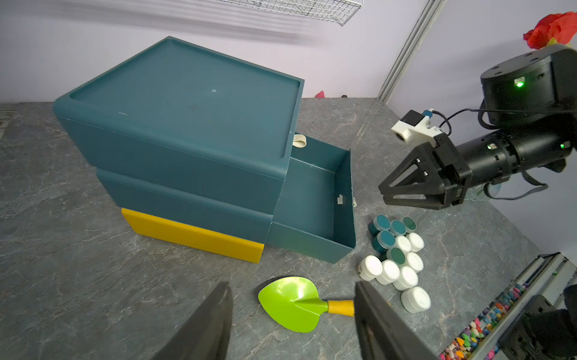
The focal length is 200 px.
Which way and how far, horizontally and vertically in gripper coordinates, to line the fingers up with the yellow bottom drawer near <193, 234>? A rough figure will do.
left: 14 centimeters, then down: 12 centimeters

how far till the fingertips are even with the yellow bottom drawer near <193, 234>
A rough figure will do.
17 centimeters

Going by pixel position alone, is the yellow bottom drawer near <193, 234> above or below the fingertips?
above

